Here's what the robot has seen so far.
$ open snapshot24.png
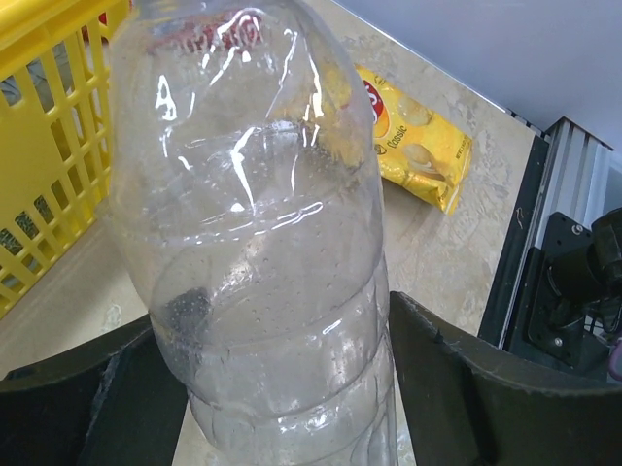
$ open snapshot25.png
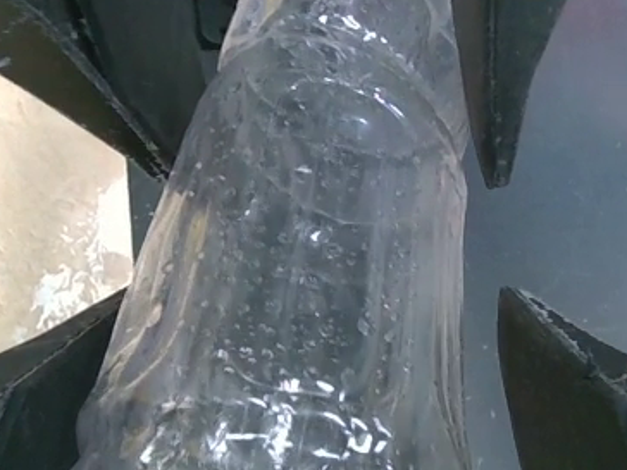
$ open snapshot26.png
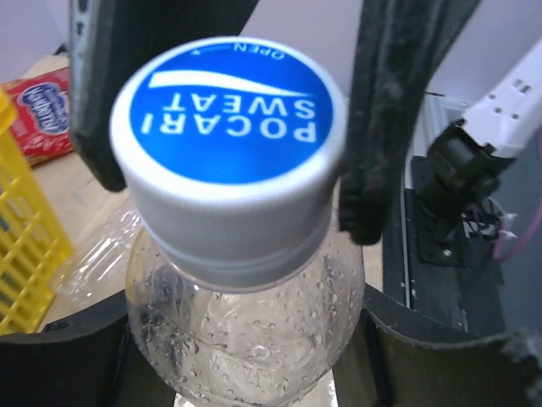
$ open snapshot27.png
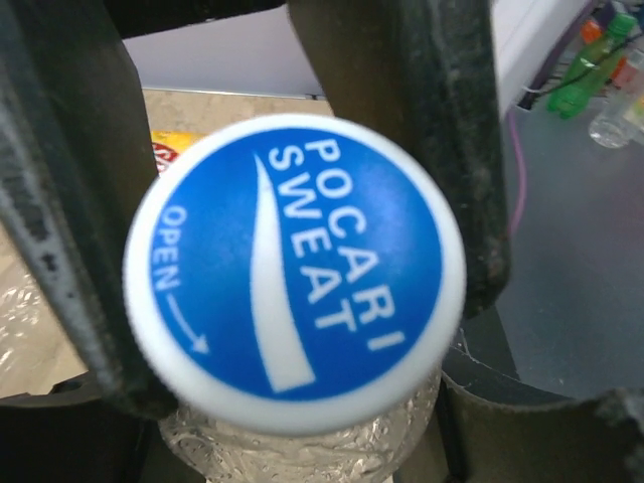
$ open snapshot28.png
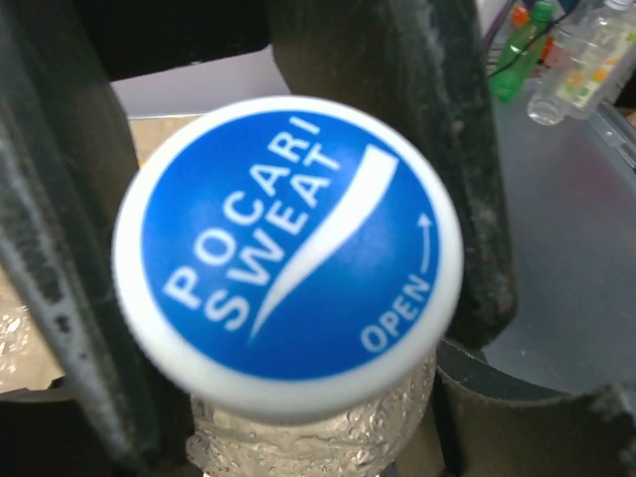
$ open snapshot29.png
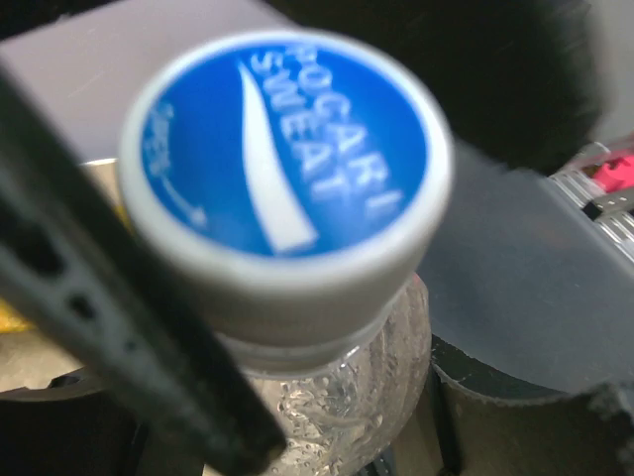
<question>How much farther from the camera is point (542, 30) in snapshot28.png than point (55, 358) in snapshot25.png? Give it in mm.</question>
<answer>506 mm</answer>
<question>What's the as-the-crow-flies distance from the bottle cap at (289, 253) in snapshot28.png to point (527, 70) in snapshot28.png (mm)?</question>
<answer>Around 783 mm</answer>
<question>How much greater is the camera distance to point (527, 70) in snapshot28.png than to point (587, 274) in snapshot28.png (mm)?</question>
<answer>Around 157 mm</answer>
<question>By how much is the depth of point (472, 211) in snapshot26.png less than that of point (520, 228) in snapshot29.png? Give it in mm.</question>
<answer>109 mm</answer>
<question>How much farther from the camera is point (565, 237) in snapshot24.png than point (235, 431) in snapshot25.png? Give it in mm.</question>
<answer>408 mm</answer>
